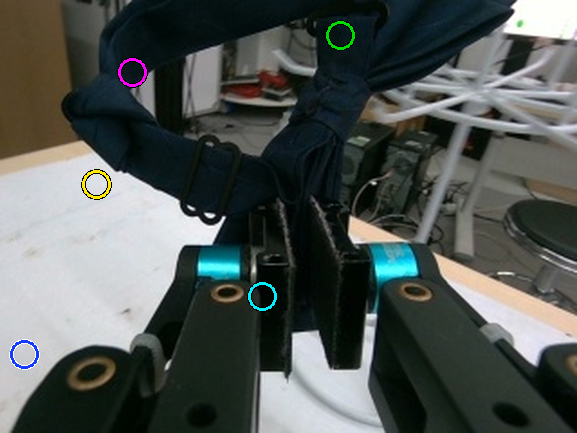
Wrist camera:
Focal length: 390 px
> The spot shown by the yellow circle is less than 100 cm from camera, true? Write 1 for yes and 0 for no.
1
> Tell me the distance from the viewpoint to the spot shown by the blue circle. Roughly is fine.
about 26 cm
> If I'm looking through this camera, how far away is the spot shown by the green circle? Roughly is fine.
about 11 cm
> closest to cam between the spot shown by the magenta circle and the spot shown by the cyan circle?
the spot shown by the cyan circle
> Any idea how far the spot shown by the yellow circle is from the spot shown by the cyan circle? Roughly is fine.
about 47 cm
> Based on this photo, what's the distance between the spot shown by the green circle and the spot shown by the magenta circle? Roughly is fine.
about 8 cm
